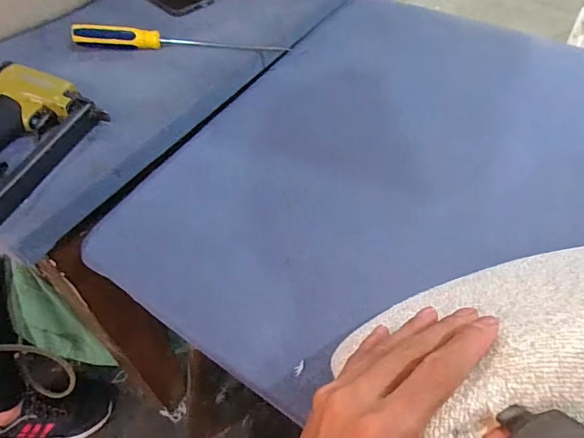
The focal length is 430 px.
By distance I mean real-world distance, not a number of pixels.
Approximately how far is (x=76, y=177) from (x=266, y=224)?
205mm

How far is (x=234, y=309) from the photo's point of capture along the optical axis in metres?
0.41

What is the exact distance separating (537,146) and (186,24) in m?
0.52

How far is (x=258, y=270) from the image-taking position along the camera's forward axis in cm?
43.8

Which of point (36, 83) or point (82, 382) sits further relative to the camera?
point (82, 382)

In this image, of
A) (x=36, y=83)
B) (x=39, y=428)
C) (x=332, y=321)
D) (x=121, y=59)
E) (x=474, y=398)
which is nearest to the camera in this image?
(x=474, y=398)

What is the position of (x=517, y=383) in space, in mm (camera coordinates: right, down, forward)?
(109, 80, 207)

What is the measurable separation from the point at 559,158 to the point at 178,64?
0.51 metres

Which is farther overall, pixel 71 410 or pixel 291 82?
pixel 71 410

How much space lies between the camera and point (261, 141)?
54.8cm

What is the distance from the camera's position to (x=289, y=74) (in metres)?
0.63

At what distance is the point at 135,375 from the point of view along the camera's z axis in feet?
3.48

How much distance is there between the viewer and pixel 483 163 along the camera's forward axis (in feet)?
1.77

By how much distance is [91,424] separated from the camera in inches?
40.55

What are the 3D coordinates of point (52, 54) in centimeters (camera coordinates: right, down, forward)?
(-31.7, -21.8, 56.6)

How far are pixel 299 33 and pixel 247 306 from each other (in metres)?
0.47

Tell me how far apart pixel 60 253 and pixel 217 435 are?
2.239 feet

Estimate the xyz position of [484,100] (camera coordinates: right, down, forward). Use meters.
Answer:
(0.276, -0.170, 0.613)

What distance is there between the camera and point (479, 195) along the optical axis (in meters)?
0.51

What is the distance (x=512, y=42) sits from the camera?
695 mm

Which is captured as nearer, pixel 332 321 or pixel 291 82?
pixel 332 321

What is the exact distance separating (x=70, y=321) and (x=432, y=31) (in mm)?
763

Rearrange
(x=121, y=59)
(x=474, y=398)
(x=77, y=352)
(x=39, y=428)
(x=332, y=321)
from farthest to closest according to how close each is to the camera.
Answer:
1. (x=39, y=428)
2. (x=77, y=352)
3. (x=121, y=59)
4. (x=332, y=321)
5. (x=474, y=398)
